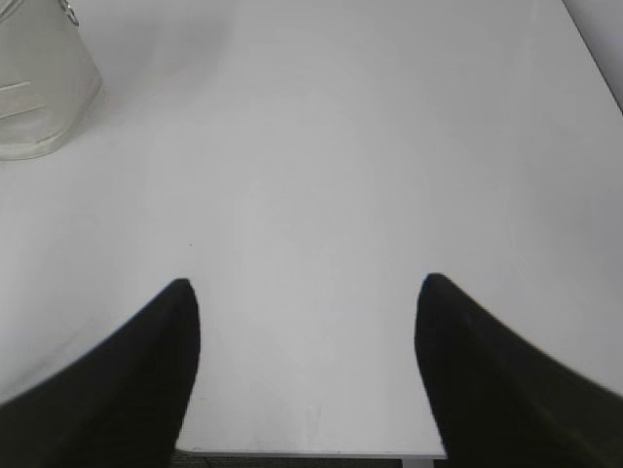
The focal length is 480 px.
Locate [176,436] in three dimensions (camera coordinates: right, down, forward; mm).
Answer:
(-30, 48, 105)

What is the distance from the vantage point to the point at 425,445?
0.30m

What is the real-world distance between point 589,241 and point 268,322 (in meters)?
0.26

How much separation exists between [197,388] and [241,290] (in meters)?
0.08

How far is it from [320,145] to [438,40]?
212mm

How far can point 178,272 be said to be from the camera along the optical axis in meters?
0.38

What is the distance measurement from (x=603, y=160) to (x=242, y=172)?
1.071ft

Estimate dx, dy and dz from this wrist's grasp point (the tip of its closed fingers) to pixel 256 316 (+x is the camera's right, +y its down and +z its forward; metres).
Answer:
(-0.041, 0.049, 0.232)

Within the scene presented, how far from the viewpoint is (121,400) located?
75 millimetres

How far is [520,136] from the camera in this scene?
0.46 metres

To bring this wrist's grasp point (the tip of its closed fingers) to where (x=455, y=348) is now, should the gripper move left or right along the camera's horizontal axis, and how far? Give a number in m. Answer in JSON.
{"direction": "right", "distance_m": 0.029}

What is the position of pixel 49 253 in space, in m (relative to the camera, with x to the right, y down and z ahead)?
(-0.215, 0.030, 0.391)

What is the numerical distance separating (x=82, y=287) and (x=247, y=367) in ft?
0.48

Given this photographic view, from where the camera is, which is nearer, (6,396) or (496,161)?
(6,396)

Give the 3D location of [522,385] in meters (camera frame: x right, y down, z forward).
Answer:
(0.032, 0.026, 0.073)

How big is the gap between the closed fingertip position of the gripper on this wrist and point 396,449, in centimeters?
22.1

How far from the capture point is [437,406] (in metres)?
0.11

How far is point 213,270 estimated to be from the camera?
378mm

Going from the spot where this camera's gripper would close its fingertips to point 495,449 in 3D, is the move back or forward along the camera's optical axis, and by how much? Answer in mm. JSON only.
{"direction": "back", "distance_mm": 44}

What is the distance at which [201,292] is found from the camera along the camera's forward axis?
36.7 centimetres

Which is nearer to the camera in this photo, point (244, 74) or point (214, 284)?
point (214, 284)

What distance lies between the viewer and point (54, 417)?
0.217 feet

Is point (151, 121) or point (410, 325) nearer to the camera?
point (410, 325)

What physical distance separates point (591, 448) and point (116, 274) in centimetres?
37.3

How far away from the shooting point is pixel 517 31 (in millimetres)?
554
